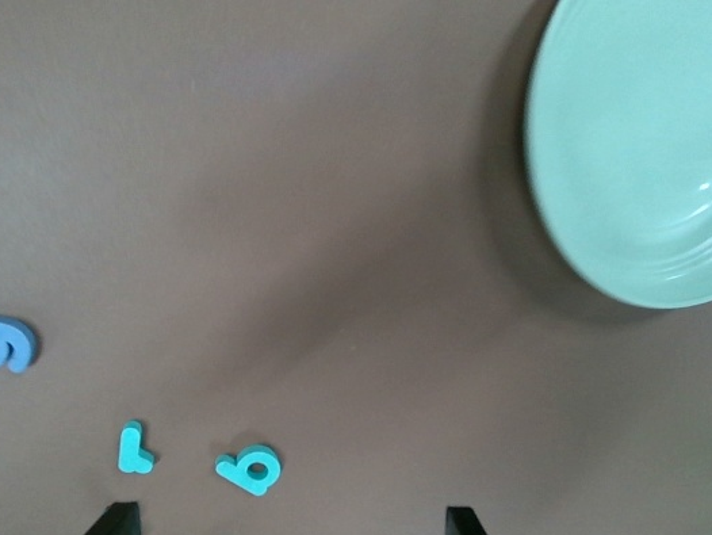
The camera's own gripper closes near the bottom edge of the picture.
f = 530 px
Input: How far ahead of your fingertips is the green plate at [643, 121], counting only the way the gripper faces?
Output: Around 12.2 cm.
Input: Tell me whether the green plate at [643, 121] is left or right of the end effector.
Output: Right.
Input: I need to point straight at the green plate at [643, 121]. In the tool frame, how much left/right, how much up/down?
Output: 17.4 cm right and 15.3 cm up.
